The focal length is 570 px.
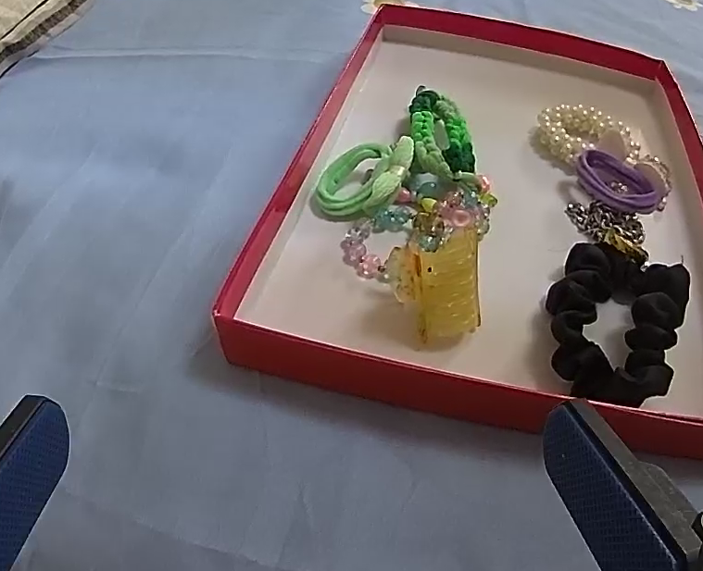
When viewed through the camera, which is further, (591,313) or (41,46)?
(41,46)

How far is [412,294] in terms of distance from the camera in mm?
217

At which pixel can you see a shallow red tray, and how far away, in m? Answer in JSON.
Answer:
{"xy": [282, 233], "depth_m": 0.250}

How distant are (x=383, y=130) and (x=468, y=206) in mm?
81

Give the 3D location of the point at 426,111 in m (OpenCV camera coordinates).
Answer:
(0.040, -0.091, 0.291)

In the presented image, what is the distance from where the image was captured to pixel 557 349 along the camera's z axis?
20.6 cm

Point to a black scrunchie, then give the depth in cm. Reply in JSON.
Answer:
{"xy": [621, 321], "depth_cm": 22.7}

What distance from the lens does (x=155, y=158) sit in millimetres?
296

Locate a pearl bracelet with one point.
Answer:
(574, 127)

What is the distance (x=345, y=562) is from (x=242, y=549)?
3.4 cm

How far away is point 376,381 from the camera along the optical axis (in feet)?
0.635

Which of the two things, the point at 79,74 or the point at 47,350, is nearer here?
the point at 47,350

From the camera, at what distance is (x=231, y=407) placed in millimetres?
202

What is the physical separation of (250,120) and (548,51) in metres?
0.216

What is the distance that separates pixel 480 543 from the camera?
6.80 inches

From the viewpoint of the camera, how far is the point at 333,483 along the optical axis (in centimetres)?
18.6

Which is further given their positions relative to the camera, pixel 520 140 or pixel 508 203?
pixel 520 140

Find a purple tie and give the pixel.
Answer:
(621, 182)

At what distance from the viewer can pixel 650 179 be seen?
10.04 inches

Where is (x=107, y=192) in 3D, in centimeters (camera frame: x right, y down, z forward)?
(-12.7, -4.8, 27.6)

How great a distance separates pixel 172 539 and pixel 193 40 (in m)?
0.346
